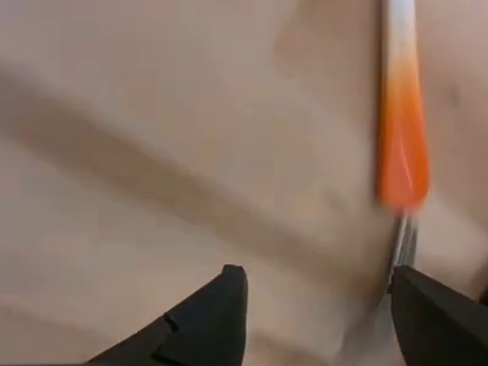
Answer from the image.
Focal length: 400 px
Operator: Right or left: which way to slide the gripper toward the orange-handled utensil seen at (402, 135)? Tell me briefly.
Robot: For the orange-handled utensil seen at (402, 135), it's right.
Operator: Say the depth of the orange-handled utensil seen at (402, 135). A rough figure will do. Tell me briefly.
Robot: I'd say 6 in.
